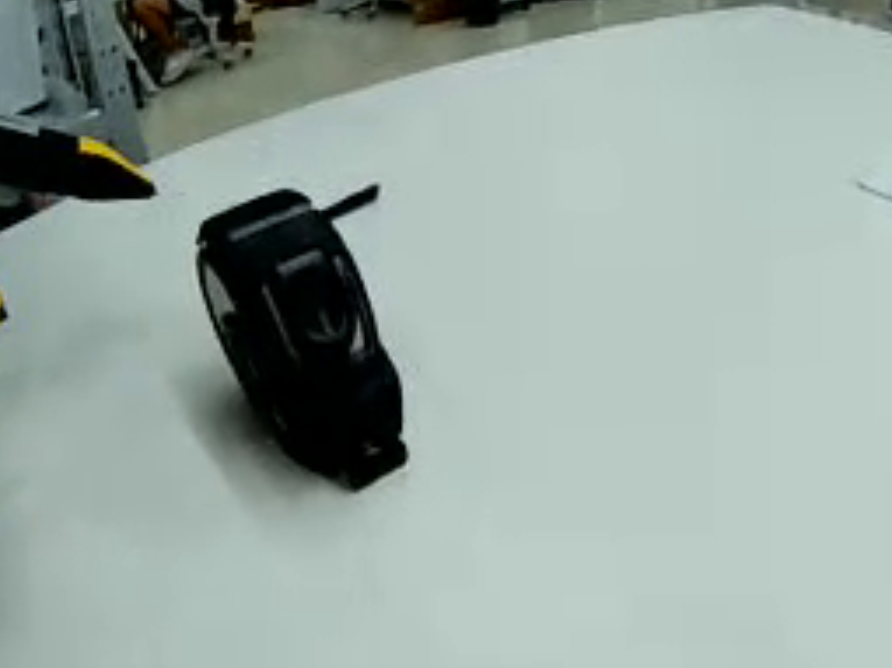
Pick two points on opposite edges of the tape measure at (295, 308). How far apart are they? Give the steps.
True size ~ 9.9 cm
Opposite edges: (280, 190), (317, 471)
Apparent size = sqrt((317 - 280)**2 + (471 - 190)**2) = 283 px
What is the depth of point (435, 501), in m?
0.25
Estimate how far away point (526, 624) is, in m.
0.21
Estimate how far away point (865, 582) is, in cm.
20.4
